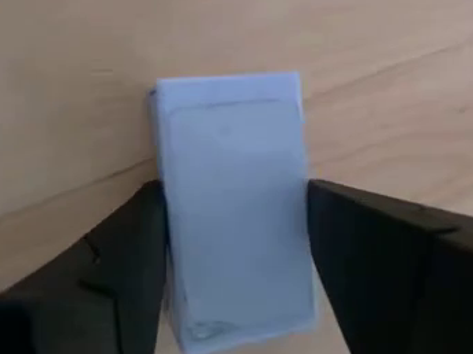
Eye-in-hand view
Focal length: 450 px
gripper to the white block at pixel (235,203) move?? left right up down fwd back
Left: 2 millimetres; up: 5 millimetres; back: 9 millimetres.
